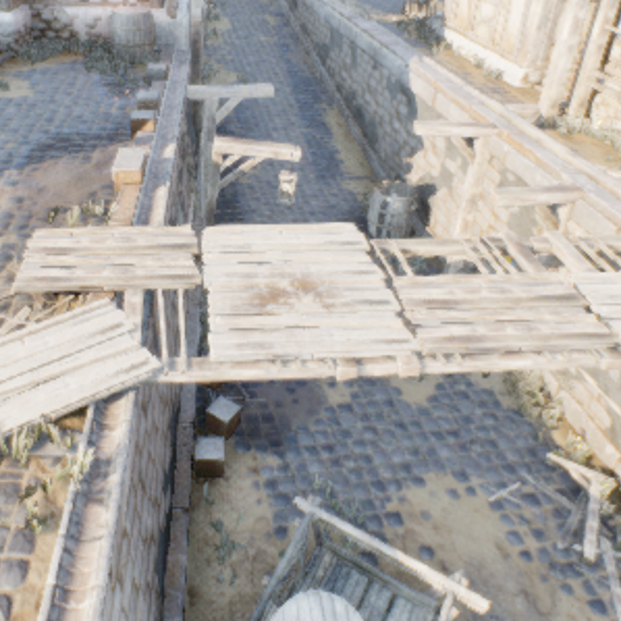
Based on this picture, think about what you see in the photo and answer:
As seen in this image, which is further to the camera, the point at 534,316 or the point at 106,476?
the point at 534,316

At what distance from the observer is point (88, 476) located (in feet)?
17.9

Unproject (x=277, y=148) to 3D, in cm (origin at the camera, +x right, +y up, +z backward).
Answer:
(-59, 279, -1107)

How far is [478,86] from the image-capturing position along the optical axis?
14.6m

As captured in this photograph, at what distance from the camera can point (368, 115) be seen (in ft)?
58.8

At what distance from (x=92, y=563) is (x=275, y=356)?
2.48 m

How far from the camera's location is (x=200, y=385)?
11.1m

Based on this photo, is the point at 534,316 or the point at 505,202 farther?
the point at 505,202

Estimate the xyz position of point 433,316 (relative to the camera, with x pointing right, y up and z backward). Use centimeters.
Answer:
(124, -1, -733)

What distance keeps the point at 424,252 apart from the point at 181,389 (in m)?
4.34

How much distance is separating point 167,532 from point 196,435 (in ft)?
6.88

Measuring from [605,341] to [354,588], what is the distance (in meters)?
3.68

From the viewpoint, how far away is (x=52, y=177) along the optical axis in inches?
374

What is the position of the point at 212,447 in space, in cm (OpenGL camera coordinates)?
(-143, -187, -964)

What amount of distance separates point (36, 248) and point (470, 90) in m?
10.2

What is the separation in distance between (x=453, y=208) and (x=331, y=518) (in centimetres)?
870

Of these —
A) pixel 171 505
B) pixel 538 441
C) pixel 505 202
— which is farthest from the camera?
pixel 538 441

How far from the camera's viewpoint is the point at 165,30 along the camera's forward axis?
14809 millimetres

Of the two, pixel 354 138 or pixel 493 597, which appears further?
pixel 354 138

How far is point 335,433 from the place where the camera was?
35.1 ft

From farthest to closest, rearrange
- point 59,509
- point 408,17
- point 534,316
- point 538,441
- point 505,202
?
point 408,17 → point 538,441 → point 505,202 → point 534,316 → point 59,509

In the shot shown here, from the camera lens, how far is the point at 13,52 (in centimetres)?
1376

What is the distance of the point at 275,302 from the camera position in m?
7.23
